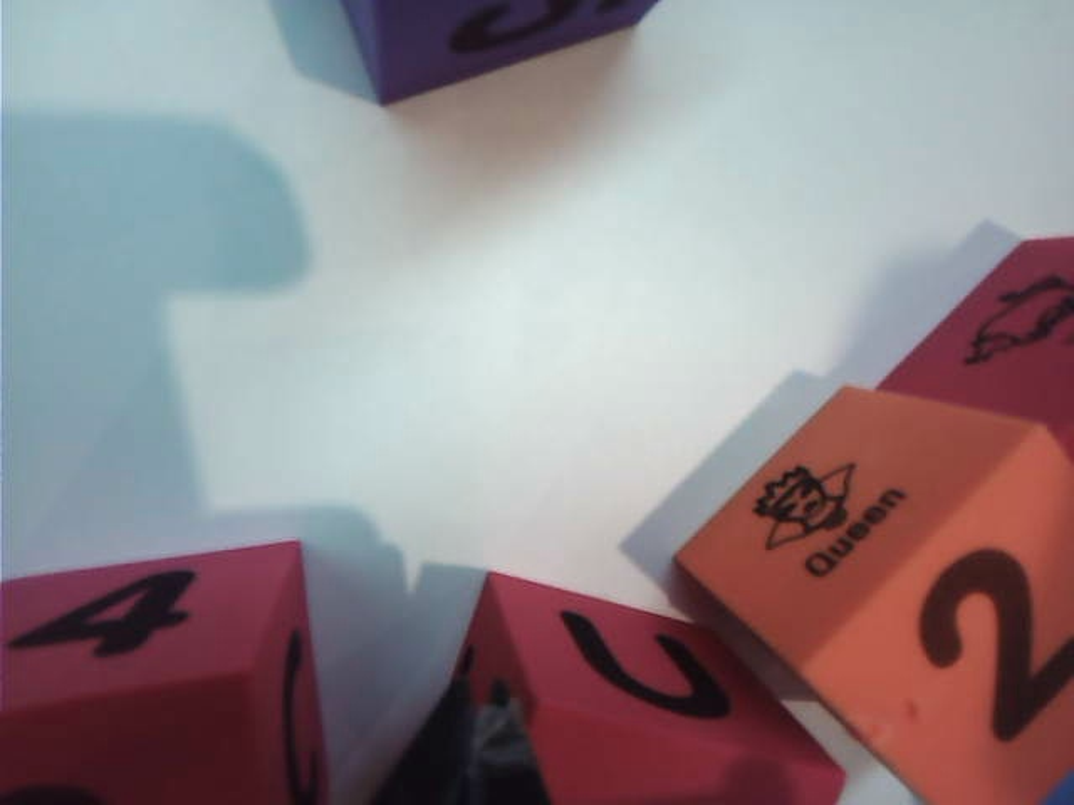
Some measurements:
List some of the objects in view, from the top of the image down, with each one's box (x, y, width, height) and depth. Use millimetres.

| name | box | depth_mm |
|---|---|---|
| purple block | [344, 0, 314, 102] | 108 |
| red block | [879, 238, 195, 218] | 141 |
| orange block | [678, 387, 396, 418] | 111 |
| red block | [0, 542, 327, 263] | 88 |
| red block | [460, 574, 384, 231] | 109 |

